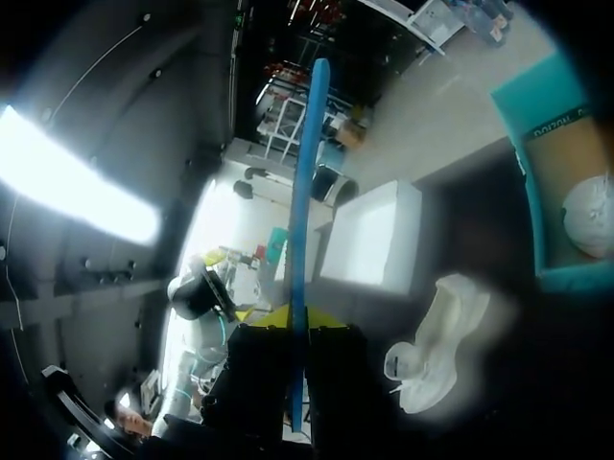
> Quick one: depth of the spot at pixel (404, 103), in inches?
77.0 in
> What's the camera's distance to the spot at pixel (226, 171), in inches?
187.4 in
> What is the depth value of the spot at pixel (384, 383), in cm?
37.3 cm
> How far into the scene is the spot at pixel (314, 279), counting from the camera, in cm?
109.8 cm
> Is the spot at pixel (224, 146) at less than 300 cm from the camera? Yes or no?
no
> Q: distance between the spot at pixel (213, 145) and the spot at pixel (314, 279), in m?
4.893 m
